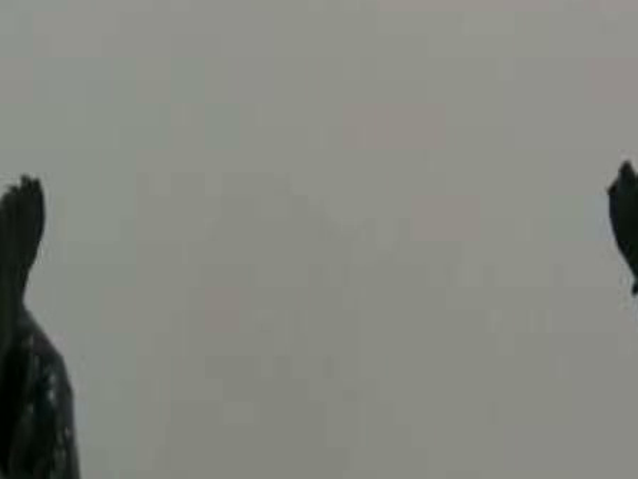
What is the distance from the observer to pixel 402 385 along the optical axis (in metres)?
0.418

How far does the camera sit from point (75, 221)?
62.5 cm

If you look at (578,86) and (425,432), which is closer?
(578,86)

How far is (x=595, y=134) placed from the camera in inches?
13.44

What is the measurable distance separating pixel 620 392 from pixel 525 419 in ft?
0.162

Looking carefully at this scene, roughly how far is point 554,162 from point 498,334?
0.074 metres

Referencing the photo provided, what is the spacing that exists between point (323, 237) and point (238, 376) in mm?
110

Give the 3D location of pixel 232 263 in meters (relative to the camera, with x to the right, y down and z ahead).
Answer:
(-0.063, 0.012, 0.502)

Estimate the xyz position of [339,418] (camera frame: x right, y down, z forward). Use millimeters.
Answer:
(11, 85, 449)

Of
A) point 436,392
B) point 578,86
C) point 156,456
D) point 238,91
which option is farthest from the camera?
point 156,456

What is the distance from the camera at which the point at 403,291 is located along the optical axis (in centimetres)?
41.3

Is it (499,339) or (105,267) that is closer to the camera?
(499,339)

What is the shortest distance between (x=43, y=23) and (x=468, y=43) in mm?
440

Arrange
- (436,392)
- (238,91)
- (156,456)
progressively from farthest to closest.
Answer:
(156,456) → (238,91) → (436,392)

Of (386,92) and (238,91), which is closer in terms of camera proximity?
(386,92)

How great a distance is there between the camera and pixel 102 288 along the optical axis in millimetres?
603

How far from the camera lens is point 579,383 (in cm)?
35.3

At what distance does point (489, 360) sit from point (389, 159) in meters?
0.103

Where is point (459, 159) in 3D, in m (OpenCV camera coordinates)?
(0.076, -0.033, 0.387)

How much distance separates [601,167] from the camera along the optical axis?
34.1 centimetres

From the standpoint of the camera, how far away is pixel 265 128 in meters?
0.474

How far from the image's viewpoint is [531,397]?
1.211ft

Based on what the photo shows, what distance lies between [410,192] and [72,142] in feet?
1.167
